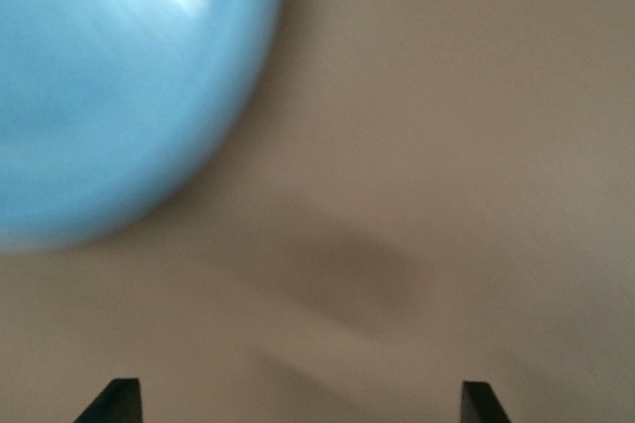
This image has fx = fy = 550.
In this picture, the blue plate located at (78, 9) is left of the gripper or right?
Left
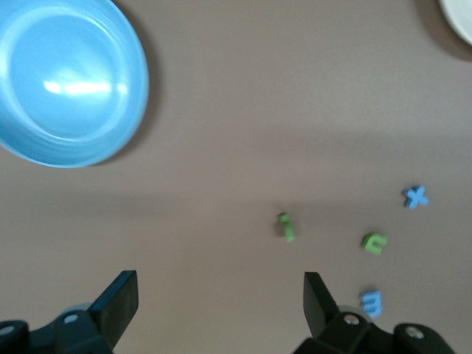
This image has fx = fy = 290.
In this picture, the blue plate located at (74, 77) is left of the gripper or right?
Left
